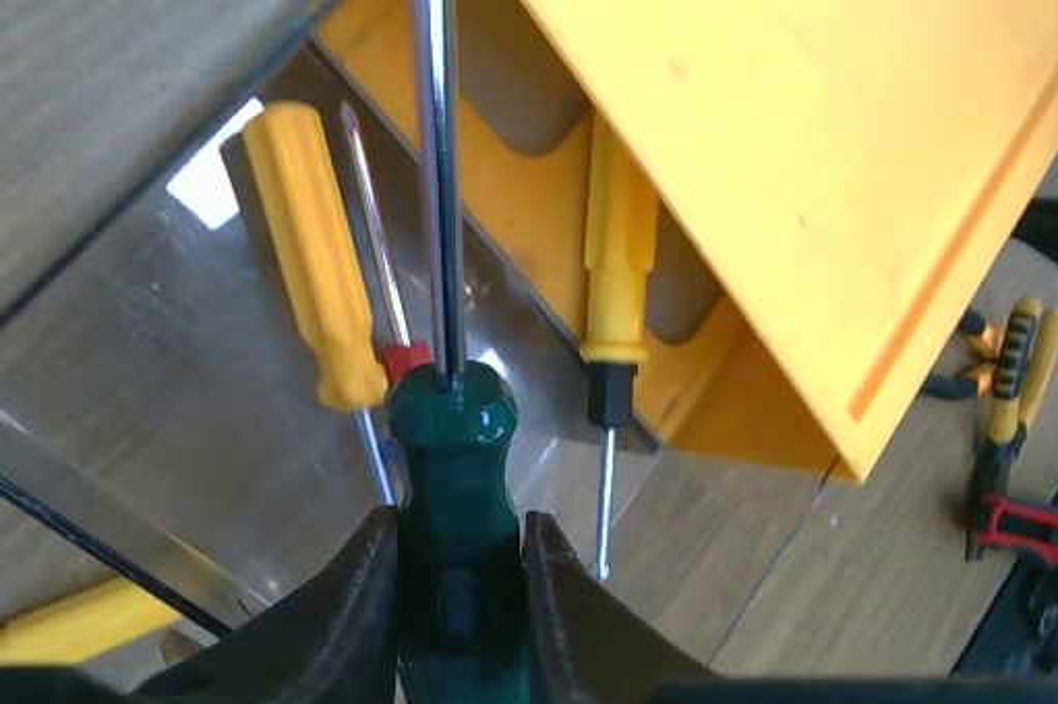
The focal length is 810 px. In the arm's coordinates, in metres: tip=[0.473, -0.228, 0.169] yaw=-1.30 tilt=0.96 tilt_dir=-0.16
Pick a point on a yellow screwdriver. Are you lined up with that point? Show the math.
Yellow screwdriver: pixel (624, 197)
Spot straight below the gripper: (266, 465)
Error right in the picture ≈ 0.071 m
Error up in the picture ≈ 0.077 m
Picture right, in the arm's axes = (cos(yaw), sin(yaw)) = (cos(-1.30), sin(-1.30)) = (0.267, -0.964)
Picture up, in the arm's axes = (-sin(yaw), cos(yaw)) = (0.964, 0.267)
Move = error right × picture right + error up × picture up = 0.071 × (0.267, -0.964) + 0.077 × (0.964, 0.267) = (0.093, -0.048) m
Target = tip + move = (0.473, -0.228) + (0.093, -0.048) = (0.566, -0.276) m
Length of the move = √(0.093² + (-0.048)²) = 0.105 m
Lined up (within 0.02 m)? 0.105 ≥ 0.02, so no
